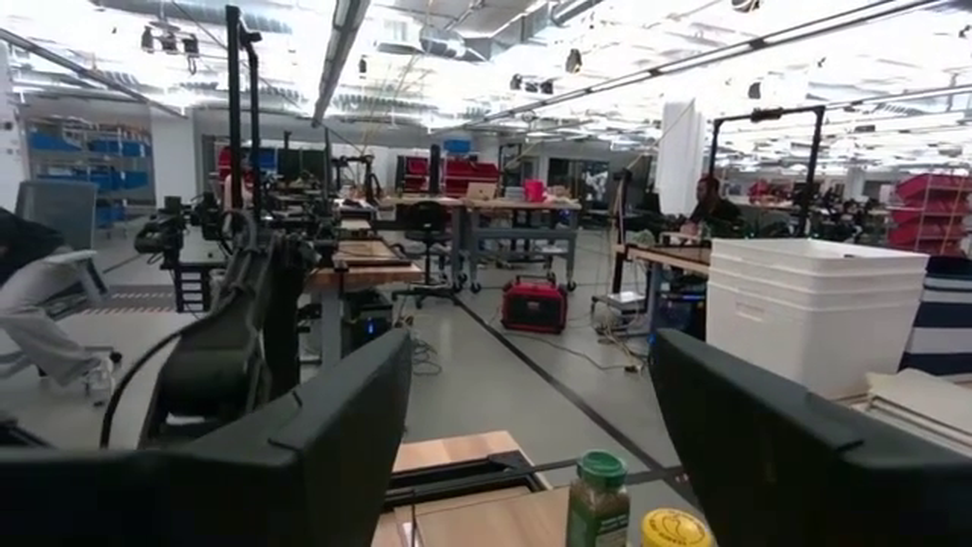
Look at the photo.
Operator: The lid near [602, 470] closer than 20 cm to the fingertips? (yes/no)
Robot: no
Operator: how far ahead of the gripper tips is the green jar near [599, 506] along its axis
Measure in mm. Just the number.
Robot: 235
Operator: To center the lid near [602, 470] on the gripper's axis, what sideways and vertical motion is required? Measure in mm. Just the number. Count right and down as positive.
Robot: [95, 267]
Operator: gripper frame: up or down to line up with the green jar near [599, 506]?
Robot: down
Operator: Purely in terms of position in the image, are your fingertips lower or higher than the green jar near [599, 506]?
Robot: higher
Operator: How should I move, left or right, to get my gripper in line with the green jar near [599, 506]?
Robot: right
